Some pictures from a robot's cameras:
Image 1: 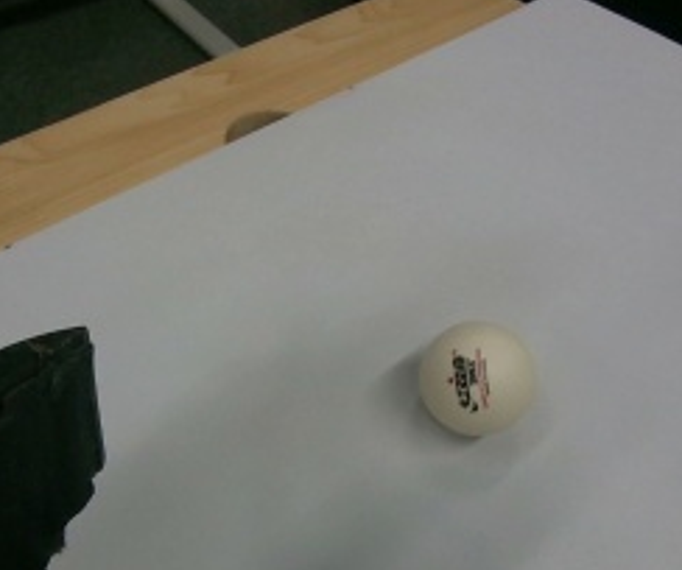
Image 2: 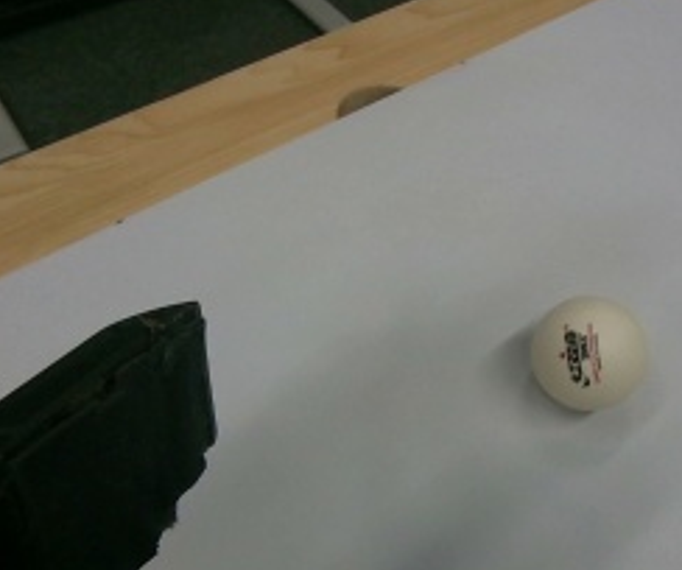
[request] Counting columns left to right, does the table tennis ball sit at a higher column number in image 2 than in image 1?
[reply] yes
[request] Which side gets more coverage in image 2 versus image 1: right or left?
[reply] left
